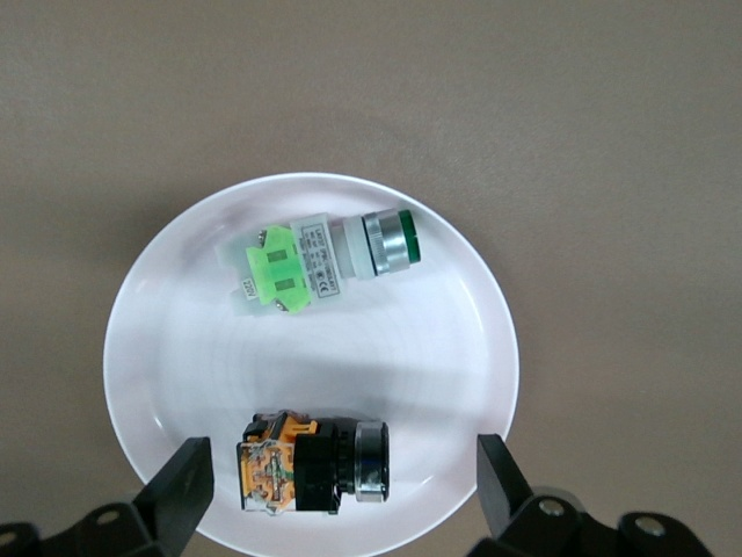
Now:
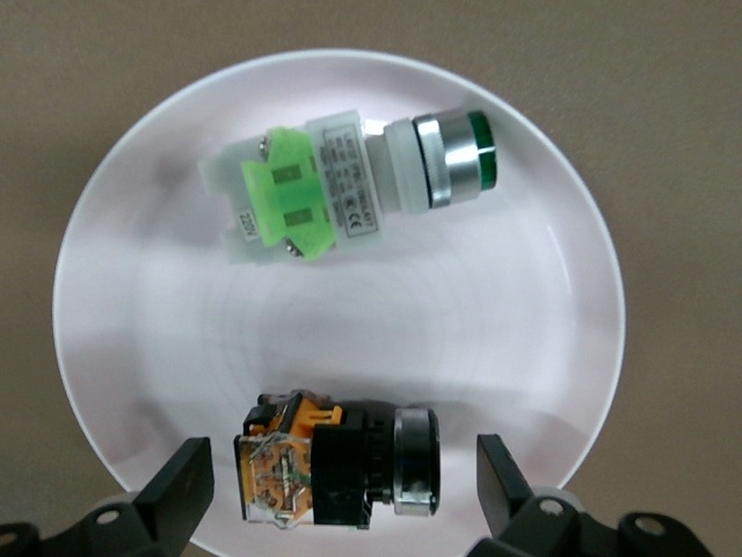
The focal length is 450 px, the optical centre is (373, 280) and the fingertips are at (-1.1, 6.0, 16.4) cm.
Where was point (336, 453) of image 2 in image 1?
[312, 455]
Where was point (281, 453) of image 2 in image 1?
[271, 455]
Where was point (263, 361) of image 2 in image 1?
[257, 387]
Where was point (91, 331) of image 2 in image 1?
[127, 361]
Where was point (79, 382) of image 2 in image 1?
[117, 399]
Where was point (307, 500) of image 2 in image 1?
[291, 492]
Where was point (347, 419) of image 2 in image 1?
[320, 430]
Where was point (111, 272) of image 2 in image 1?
[145, 320]
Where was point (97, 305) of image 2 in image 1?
[134, 343]
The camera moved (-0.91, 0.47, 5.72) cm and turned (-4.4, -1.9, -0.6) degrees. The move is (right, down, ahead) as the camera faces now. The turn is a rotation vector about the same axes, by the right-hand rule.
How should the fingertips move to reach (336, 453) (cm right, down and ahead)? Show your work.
Match in image 1: (312, 455)
Lens distortion: small
Without the rotation = (312, 455) rotated by (4.4, 1.9, 0.6) degrees = (327, 415)
Shift in y = 415 - 453 = -38 px
Pixels from centre = 415 - 280 = 135 px
Depth = (focal length × move down - pixels from centre × move ahead) / shift = (450 × 0.47 - 135 × 5.72) / (-38) = (211.5 - 772.2) / (-38) = -560.7 / (-38) = 14.8 cm
Right of the camera = (x - centre x) × depth / focal length = (336 - 373) × 14.8 / 450 = -1.2 cm
Down from the camera = (y - centre y) × depth / focal length = (453 - 280) × 14.8 / 450 = 5.7 cm
From the fingertips = (right, down, depth) - fingertips = (-1.2, 5.7, 14.8) - (-1.1, 6.0, 16.4) = (-0.1, -0.3, -1.6) cm
If I closed now, would that point be between the fingertips? yes
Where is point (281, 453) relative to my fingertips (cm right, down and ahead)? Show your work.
Match in image 1: (271, 455)
Lens distortion: small
Without the rotation = (271, 455) rotated by (4.4, 1.9, 0.6) degrees = (287, 414)
Shift in y = 414 - 453 = -39 px
Pixels from centre = 414 - 280 = 134 px
Depth = (focal length × move down - pixels from centre × move ahead) / shift = (450 × 0.47 - 134 × 5.72) / (-39) = (211.5 - 766.48) / (-39) = -554.98 / (-39) = 14.2 cm
Right of the camera = (x - centre x) × depth / focal length = (281 - 373) × 14.2 / 450 = -2.9 cm
Down from the camera = (y - centre y) × depth / focal length = (453 - 280) × 14.2 / 450 = 5.5 cm
From the fingertips = (right, down, depth) - fingertips = (-2.9, 5.5, 14.2) - (-1.1, 6.0, 16.4) = (-1.8, -0.5, -2.2) cm
If I closed now, would that point be between the fingertips? yes
